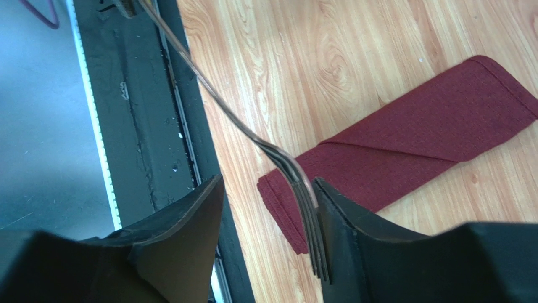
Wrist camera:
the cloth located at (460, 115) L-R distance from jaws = 185 millimeters to the right
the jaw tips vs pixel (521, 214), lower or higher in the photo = higher
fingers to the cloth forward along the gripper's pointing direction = 106 millimeters
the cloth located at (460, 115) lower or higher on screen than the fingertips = higher
